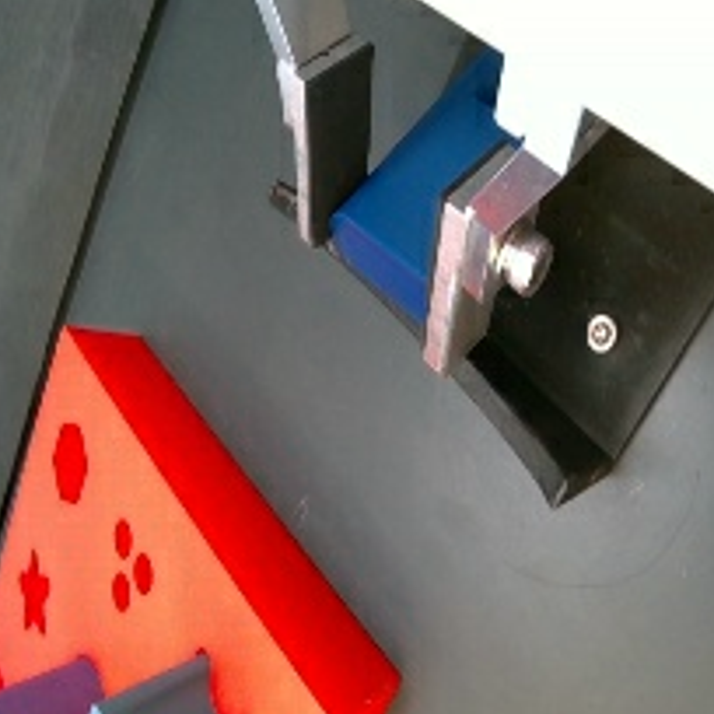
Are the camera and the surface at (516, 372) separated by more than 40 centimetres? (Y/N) N
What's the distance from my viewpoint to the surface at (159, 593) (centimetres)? 25.3 centimetres
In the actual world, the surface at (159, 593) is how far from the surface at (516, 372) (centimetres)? 17.8 centimetres
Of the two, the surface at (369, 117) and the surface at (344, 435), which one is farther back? the surface at (344, 435)
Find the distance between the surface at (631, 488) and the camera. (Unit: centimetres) 19.1 centimetres
